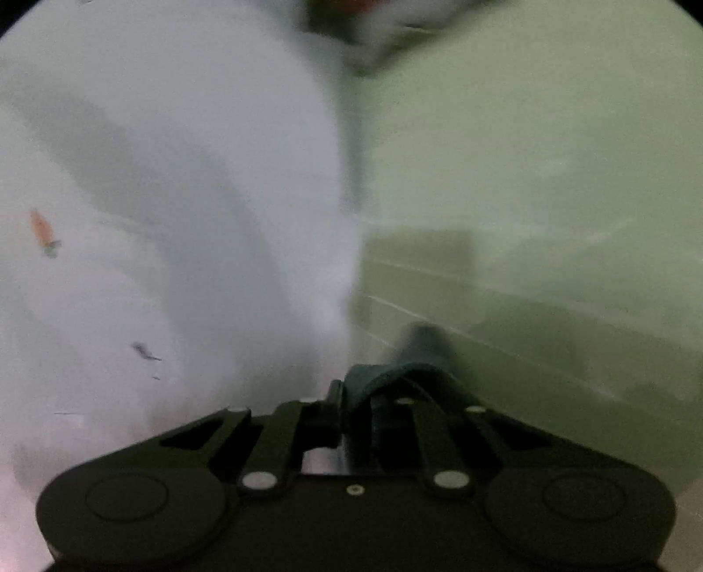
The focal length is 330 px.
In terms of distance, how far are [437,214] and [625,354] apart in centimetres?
16.9

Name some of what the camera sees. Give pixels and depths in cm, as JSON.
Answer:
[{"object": "mat", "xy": [548, 175], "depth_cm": 15.3}]

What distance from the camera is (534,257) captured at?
0.553 ft

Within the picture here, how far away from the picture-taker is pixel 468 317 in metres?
0.22

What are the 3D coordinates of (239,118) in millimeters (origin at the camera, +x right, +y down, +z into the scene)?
(-112, -176, 258)

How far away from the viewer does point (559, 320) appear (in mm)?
156

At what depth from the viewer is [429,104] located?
0.24m

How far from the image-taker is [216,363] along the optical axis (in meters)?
0.31

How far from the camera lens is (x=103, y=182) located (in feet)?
0.72

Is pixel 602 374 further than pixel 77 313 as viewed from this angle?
No

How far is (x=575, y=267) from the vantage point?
0.475ft

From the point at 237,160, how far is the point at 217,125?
1.65 inches

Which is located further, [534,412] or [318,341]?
[318,341]

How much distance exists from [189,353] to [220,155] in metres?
0.20

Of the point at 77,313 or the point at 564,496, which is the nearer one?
the point at 564,496

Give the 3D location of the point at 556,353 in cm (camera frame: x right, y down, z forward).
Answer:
(11.1, 2.7, 15.7)

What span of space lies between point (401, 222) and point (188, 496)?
0.27 metres

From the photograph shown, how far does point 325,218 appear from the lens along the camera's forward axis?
0.32 m
